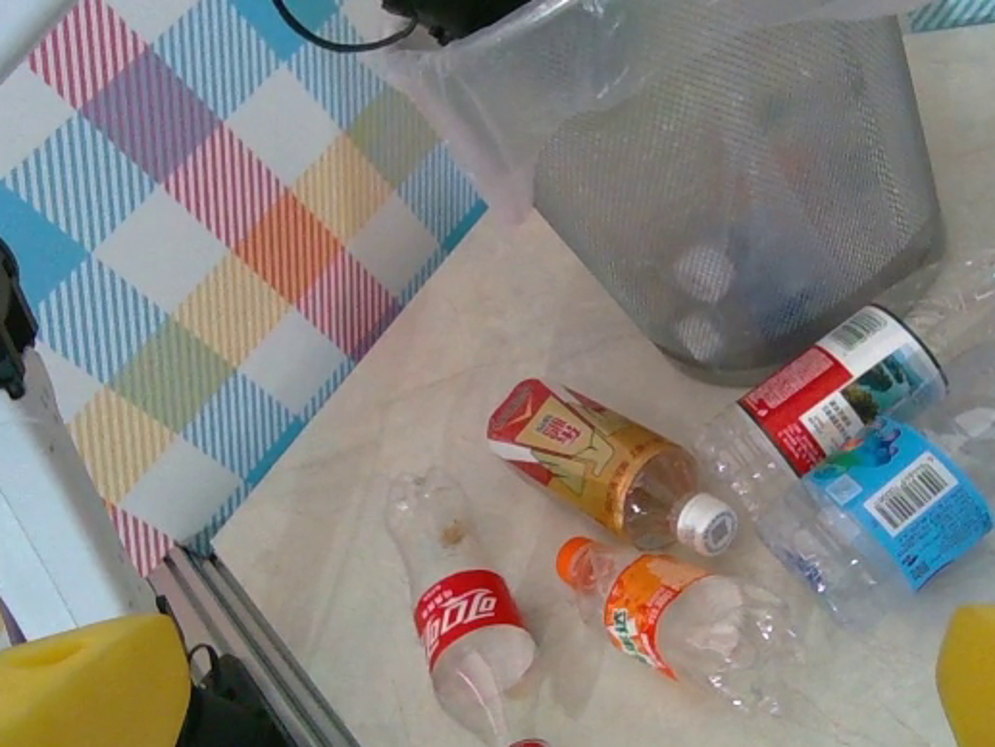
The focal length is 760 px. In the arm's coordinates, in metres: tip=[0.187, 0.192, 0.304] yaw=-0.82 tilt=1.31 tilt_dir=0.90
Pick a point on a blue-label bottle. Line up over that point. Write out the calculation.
Blue-label bottle: pixel (942, 480)
Going straight down, the gripper lands: below the picture
Error right in the picture ≈ 0.058 m
Error up in the picture ≈ 0.156 m
Picture right, in the arm's axes = (cos(yaw), sin(yaw)) = (cos(-0.82), sin(-0.82)) = (0.682, -0.731)
Picture up, in the arm's axes = (-sin(yaw), cos(yaw)) = (0.731, 0.682)
Move = error right × picture right + error up × picture up = 0.058 × (0.682, -0.731) + 0.156 × (0.731, 0.682) = (0.154, 0.064) m
Target = tip + move = (0.187, 0.192) + (0.154, 0.064) = (0.341, 0.256) m
Distance to move = √(0.154² + 0.064²) = 0.167 m
Lined up before the move (within 0.02 m)? 0.167 ≥ 0.02, so no
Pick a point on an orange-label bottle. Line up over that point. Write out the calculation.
Orange-label bottle: pixel (682, 615)
Going straight down, the gripper lands: below the picture
Error right in the picture ≈ -0.068 m
Error up in the picture ≈ 0.132 m
Picture right, in the arm's axes = (cos(yaw), sin(yaw)) = (cos(-0.82), sin(-0.82)) = (0.682, -0.731)
Picture up, in the arm's axes = (-sin(yaw), cos(yaw)) = (0.731, 0.682)
Move = error right × picture right + error up × picture up = -0.068 × (0.682, -0.731) + 0.132 × (0.731, 0.682) = (0.050, 0.140) m
Target = tip + move = (0.187, 0.192) + (0.050, 0.140) = (0.237, 0.332) m
Distance to move = √(0.050² + 0.140²) = 0.149 m
Lined up before the move (within 0.02 m)? 0.149 ≥ 0.02, so no
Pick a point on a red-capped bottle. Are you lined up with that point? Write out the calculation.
Red-capped bottle: pixel (855, 384)
Going straight down, the gripper lands: below the picture
Error right in the picture ≈ 0.041 m
Error up in the picture ≈ 0.229 m
Picture right, in the arm's axes = (cos(yaw), sin(yaw)) = (cos(-0.82), sin(-0.82)) = (0.682, -0.731)
Picture up, in the arm's axes = (-sin(yaw), cos(yaw)) = (0.731, 0.682)
Move = error right × picture right + error up × picture up = 0.041 × (0.682, -0.731) + 0.229 × (0.731, 0.682) = (0.195, 0.126) m
Target = tip + move = (0.187, 0.192) + (0.195, 0.126) = (0.382, 0.318) m
Distance to move = √(0.195² + 0.126²) = 0.232 m
Lined up (within 0.02 m)? 0.232 ≥ 0.02, so no
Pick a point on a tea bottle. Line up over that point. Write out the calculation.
Tea bottle: pixel (586, 459)
Going straight down, the gripper lands: below the picture
Error right in the picture ≈ -0.113 m
Error up in the picture ≈ 0.241 m
Picture right, in the arm's axes = (cos(yaw), sin(yaw)) = (cos(-0.82), sin(-0.82)) = (0.682, -0.731)
Picture up, in the arm's axes = (-sin(yaw), cos(yaw)) = (0.731, 0.682)
Move = error right × picture right + error up × picture up = -0.113 × (0.682, -0.731) + 0.241 × (0.731, 0.682) = (0.099, 0.247) m
Target = tip + move = (0.187, 0.192) + (0.099, 0.247) = (0.286, 0.439) m
Distance to move = √(0.099² + 0.247²) = 0.266 m
Lined up before the move (within 0.02 m)? 0.266 ≥ 0.02, so no
